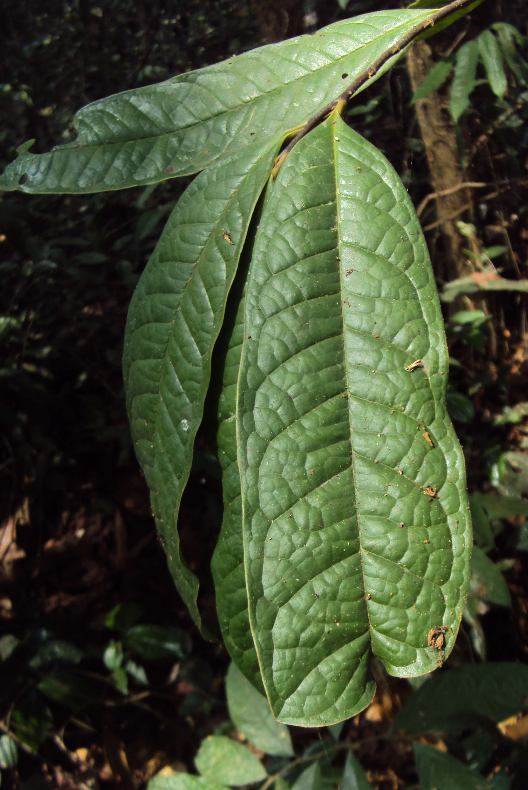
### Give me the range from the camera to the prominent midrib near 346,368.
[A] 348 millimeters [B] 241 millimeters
B

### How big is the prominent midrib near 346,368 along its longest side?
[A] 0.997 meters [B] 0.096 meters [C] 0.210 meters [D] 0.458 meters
C

